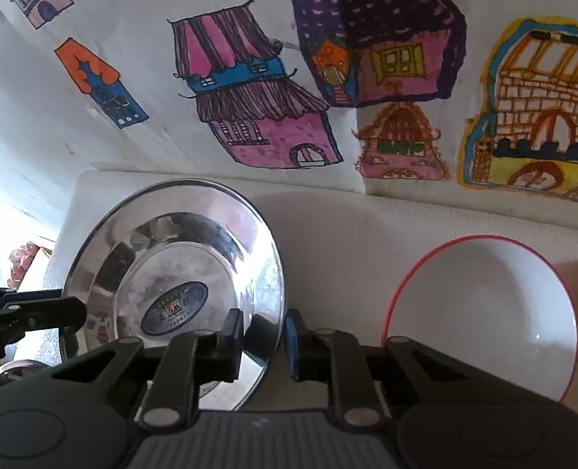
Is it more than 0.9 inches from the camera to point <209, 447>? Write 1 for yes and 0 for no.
1
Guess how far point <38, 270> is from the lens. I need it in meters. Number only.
0.982
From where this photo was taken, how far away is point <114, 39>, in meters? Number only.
0.133
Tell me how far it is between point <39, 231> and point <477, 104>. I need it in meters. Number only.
1.060
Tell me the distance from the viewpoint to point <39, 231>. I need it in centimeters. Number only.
80.5
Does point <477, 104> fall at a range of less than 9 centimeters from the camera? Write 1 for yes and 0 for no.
0
